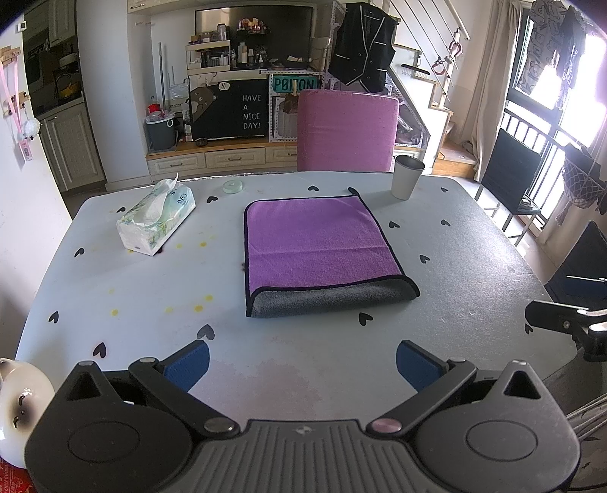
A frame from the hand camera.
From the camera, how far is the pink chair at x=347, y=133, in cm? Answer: The camera is 182cm from the pink chair at x=347, y=133.
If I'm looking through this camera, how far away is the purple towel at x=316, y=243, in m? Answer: That's 0.56m.
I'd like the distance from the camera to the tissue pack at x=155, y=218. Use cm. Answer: The tissue pack at x=155, y=218 sits about 50cm away.
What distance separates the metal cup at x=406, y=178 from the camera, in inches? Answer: 26in or so.
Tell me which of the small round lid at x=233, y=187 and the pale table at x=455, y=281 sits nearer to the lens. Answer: The pale table is closer to the camera.
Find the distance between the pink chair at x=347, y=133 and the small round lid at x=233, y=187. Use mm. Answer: The distance is about 1492mm.
